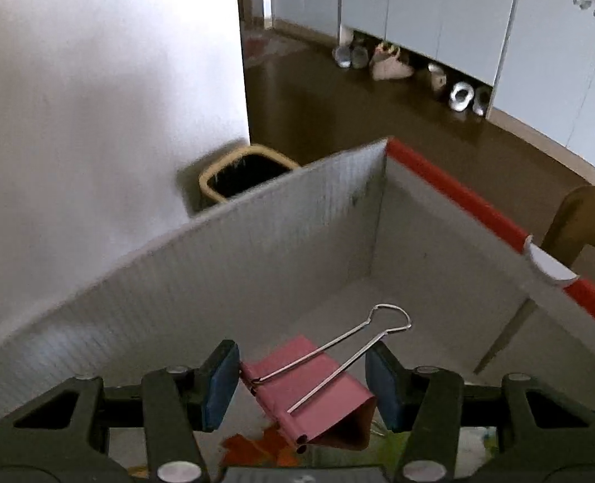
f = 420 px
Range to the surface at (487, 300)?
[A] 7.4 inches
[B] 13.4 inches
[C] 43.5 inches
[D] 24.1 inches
A
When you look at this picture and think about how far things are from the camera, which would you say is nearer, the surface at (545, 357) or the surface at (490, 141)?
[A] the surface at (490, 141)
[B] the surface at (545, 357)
B
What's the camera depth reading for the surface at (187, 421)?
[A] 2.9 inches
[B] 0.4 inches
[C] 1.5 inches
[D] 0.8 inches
A
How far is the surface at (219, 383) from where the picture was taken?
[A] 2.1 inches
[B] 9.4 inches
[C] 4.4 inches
C
